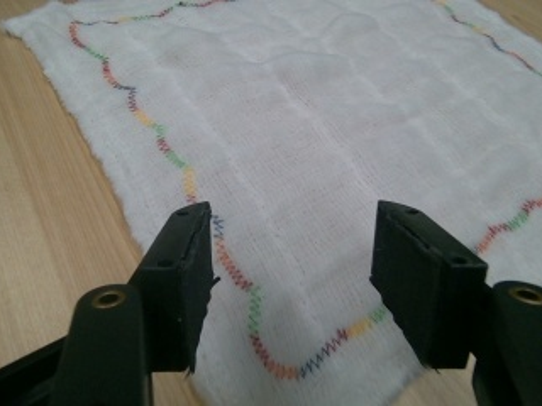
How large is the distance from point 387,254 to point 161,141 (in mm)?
124

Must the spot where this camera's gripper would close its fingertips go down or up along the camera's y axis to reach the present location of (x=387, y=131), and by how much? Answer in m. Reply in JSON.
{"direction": "up", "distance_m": 0.044}

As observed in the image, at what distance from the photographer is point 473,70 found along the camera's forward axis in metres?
0.23

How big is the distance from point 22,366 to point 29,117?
0.508 feet

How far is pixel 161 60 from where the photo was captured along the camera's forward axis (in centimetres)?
20.7

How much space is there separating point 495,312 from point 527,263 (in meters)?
0.12

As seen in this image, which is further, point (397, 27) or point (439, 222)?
point (397, 27)

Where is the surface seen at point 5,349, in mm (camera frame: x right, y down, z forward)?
(-90, 50, 122)

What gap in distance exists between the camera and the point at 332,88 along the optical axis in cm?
20.7

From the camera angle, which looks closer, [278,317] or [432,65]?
[278,317]

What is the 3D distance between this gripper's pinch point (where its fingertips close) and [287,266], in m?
0.04

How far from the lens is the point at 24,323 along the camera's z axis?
127 millimetres

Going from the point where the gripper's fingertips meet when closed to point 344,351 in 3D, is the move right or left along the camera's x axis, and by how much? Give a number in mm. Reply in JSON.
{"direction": "right", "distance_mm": 21}

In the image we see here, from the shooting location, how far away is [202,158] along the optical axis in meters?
0.17

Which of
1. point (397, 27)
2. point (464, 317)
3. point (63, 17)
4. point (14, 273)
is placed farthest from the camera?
point (397, 27)

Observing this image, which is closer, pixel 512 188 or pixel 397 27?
pixel 512 188

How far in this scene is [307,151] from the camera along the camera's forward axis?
7.14 inches

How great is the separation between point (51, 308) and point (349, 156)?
0.468 feet

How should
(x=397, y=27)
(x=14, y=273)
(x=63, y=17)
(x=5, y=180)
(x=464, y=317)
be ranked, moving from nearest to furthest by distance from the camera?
(x=464, y=317) < (x=14, y=273) < (x=5, y=180) < (x=63, y=17) < (x=397, y=27)

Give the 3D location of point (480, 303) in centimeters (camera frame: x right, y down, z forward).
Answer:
(4.0, 1.9, 7.1)

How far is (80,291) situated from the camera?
0.442 ft

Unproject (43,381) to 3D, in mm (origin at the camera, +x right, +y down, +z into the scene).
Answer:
(-39, 31, 61)

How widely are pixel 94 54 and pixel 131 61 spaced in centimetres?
2.2

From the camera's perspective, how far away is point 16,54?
19.8 cm

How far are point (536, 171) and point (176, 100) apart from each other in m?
0.19

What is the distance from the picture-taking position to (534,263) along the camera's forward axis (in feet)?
0.53

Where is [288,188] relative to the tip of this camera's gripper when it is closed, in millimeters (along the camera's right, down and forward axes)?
(2, -13, 57)
